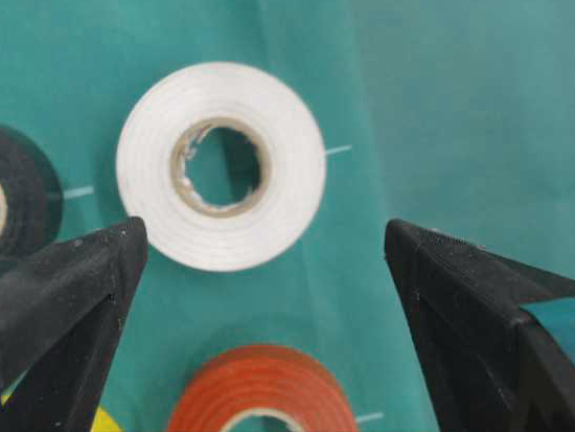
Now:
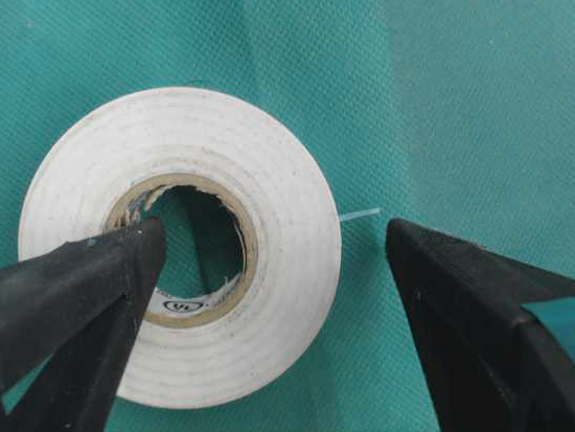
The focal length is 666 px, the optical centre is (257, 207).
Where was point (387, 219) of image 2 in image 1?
[356, 153]
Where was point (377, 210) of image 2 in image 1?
[349, 147]
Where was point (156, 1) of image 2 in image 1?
[203, 8]
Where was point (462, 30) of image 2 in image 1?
[405, 28]
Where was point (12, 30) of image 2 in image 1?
[107, 27]
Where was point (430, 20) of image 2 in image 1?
[383, 21]
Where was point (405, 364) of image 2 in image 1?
[369, 253]
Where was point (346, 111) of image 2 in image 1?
[328, 80]
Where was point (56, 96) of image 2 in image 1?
[136, 71]
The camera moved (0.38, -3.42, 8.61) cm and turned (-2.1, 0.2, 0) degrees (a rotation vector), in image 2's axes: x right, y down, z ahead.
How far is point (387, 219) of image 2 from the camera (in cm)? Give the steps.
In image 1: (356, 153)
Lens distortion: small
Without the rotation = (356, 153) rotated by (2.1, -0.2, 0) degrees = (354, 128)
Disparity in y = 128 - 219 = -91 px
Pixels from centre = 128 - 207 = -79 px
Depth = (focal length · move down - pixels from centre · move ahead) / disparity = (666 · (-3.42) - (-79) · 8.61) / (-91) = (-2277.72 - (-680.19)) / (-91) = -1597.53 / (-91) = 17.6 cm
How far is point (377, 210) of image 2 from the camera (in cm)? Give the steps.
In image 1: (349, 147)
Lens distortion: small
Without the rotation = (349, 147) rotated by (2.1, -0.2, 0) degrees = (347, 122)
Disparity in y = 122 - 210 = -88 px
Pixels from centre = 122 - 207 = -85 px
Depth = (focal length · move down - pixels from centre · move ahead) / disparity = (666 · (-3.42) - (-85) · 8.61) / (-88) = (-2277.72 - (-731.85)) / (-88) = -1545.87 / (-88) = 17.6 cm
